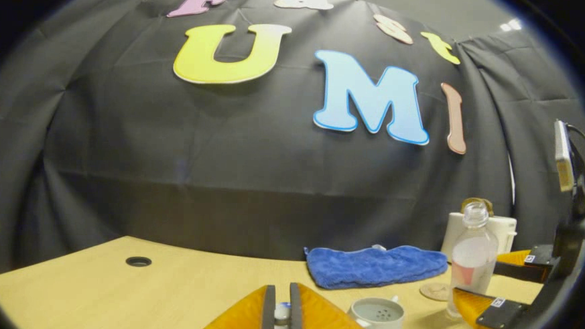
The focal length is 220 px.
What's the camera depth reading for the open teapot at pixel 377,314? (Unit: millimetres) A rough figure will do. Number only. 156
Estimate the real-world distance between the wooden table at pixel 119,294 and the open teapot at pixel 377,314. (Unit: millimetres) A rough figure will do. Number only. 335
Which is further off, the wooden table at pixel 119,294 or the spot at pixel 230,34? spot at pixel 230,34
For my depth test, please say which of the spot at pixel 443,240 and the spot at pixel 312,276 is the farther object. spot at pixel 443,240
